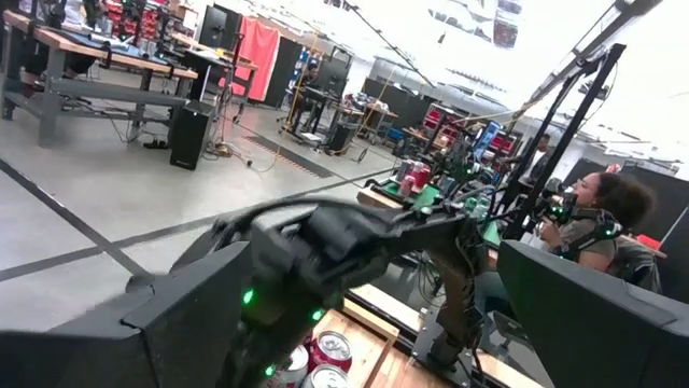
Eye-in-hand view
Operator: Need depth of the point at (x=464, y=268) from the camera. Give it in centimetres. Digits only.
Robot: 46.8
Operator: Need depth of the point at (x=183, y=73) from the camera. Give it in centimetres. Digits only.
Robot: 343.9
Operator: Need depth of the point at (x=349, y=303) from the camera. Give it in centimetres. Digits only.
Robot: 80.1
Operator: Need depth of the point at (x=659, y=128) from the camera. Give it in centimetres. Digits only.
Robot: 416.2
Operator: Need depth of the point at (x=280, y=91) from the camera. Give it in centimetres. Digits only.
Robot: 595.5
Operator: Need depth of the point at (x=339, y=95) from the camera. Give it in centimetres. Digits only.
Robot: 561.7
